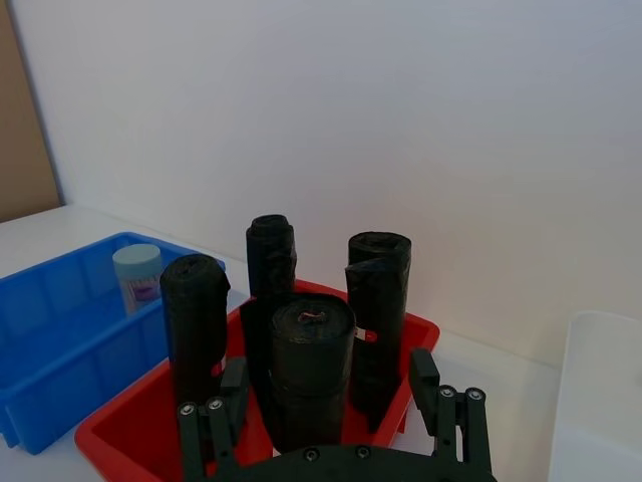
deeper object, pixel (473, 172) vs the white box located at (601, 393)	pixel (473, 172)
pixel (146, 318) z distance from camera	366mm
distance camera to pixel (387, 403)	326mm
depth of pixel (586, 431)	324mm
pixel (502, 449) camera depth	319mm
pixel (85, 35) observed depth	593mm
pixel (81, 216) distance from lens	729mm
